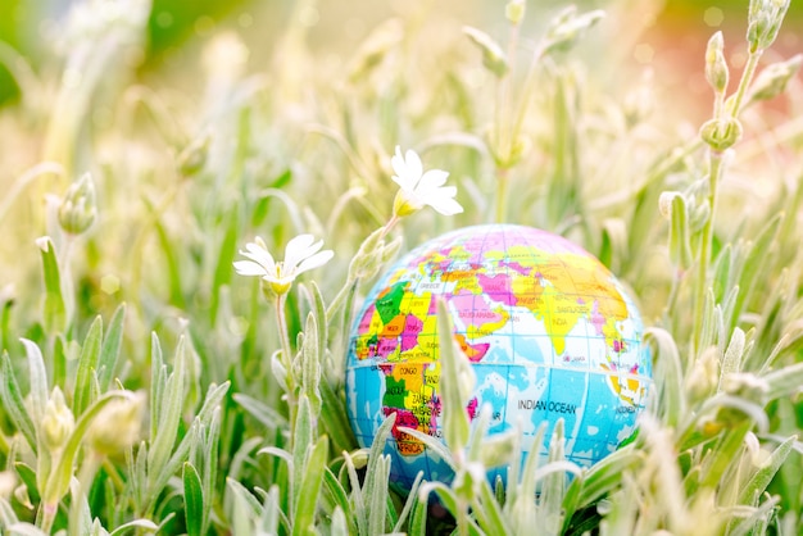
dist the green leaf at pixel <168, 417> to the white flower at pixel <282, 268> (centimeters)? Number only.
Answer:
3.9
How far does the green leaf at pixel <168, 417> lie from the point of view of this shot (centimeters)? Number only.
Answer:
29.0
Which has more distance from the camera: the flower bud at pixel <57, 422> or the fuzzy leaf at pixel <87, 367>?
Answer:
fuzzy leaf
